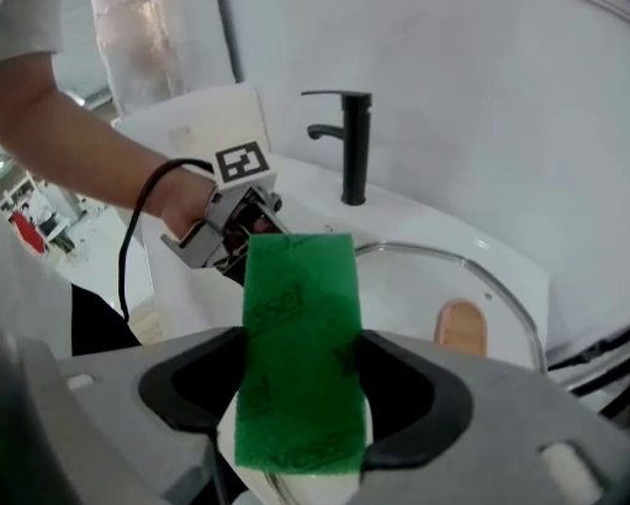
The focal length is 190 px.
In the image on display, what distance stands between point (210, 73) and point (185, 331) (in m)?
0.68

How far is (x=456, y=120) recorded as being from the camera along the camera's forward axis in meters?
0.19

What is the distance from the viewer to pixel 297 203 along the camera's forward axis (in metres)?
0.35

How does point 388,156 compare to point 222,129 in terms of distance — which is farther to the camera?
point 222,129

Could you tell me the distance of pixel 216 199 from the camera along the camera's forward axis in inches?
6.59

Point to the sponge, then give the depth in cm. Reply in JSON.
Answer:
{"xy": [298, 338], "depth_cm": 10.3}

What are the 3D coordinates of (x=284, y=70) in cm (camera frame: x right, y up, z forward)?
(-6.9, 44.5, 33.3)

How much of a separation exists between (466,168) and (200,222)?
36.7 centimetres

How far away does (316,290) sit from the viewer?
109mm

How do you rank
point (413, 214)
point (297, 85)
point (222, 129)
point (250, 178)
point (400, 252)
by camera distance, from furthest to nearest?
point (222, 129) → point (297, 85) → point (413, 214) → point (400, 252) → point (250, 178)

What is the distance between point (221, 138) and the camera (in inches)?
17.47

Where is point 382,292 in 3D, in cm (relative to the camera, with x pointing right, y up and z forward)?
(8.0, -4.7, 21.6)

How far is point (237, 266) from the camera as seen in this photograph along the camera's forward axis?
204 mm

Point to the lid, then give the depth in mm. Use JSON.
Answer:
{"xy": [449, 277], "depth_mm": 215}

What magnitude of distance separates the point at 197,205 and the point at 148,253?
189 mm

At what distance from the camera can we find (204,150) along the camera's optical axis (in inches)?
16.84

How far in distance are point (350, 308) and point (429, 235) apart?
0.22 m

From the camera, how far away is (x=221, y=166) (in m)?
0.17

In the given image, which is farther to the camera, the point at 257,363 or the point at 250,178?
the point at 250,178
